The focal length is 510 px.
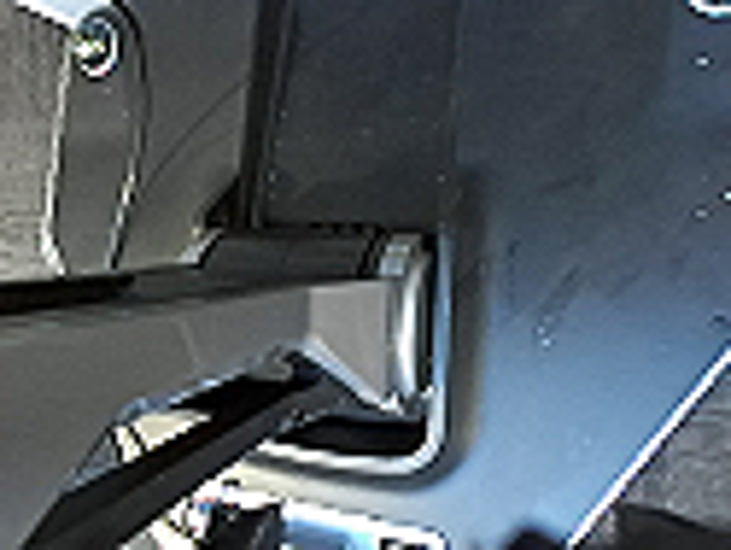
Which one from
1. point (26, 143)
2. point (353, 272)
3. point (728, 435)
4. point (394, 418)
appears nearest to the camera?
point (353, 272)

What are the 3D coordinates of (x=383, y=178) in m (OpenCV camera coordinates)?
(0.015, -0.084, 0.448)

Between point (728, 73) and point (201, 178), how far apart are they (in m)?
0.422

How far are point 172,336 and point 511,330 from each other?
27.7 centimetres

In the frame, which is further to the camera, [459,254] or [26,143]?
[26,143]

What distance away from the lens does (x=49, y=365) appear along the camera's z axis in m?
0.125

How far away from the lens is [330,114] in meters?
0.474

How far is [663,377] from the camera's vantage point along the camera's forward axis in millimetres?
347

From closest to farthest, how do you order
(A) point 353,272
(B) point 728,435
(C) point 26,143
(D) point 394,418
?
1. (A) point 353,272
2. (D) point 394,418
3. (B) point 728,435
4. (C) point 26,143

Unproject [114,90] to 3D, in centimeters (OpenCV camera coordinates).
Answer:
(-25.4, -18.6, 51.6)

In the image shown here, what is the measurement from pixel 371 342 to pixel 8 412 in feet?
0.654

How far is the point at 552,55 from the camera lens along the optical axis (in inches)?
15.07

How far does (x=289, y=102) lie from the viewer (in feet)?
1.609

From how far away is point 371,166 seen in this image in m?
0.453

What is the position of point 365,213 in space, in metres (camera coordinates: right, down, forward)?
(0.000, -0.054, 0.448)

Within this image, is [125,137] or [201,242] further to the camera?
[125,137]

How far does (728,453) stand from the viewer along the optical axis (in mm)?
584

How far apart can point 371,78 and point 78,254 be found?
1.119 feet

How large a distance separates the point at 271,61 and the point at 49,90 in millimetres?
615

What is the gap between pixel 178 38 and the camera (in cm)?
49.7

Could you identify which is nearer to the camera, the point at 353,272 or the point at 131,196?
the point at 353,272

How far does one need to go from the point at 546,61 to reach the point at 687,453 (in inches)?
19.44

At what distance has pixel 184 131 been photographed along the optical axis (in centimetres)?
48.8
